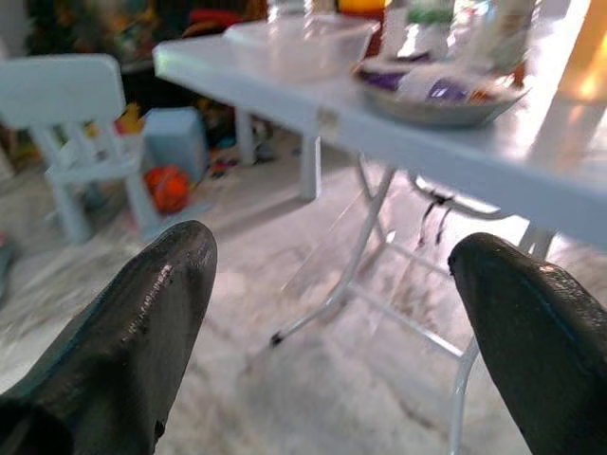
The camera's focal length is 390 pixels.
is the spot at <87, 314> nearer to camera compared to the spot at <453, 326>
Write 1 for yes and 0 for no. 1
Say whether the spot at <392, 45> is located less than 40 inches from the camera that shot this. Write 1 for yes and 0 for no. 1
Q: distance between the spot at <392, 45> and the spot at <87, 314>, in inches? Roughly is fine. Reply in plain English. About 20 inches, straight-line.
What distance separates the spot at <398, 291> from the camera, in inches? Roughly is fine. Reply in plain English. Close to 46 inches.
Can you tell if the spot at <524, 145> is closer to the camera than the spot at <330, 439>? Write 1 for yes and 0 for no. 1
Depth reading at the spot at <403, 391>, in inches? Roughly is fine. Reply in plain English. 36 inches, roughly.
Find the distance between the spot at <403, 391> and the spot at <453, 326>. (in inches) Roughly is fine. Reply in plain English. Approximately 10 inches.
